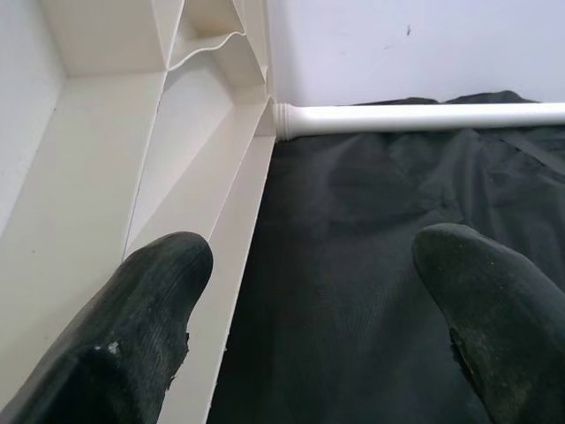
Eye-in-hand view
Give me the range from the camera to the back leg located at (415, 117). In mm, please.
418 mm.
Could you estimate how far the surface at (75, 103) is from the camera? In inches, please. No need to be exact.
Depth: 4 in.
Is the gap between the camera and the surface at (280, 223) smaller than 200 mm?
Nope.
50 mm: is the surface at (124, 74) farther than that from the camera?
Yep.
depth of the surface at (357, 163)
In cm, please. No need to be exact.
It's about 40 cm away.
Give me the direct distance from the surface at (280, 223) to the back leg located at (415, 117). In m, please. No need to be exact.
I get 0.23 m.
